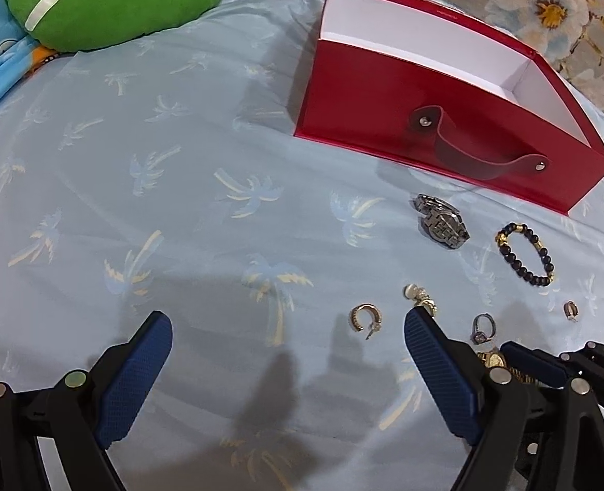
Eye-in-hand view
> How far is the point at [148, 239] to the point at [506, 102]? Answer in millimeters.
280 millimeters
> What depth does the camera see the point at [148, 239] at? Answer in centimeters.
19.0 centimeters
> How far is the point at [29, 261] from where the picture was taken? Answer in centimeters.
16.3 centimeters
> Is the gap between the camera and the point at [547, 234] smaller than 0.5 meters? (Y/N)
Y
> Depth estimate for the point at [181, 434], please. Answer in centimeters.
13.7 centimeters
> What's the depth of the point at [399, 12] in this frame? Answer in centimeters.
33.3 centimeters
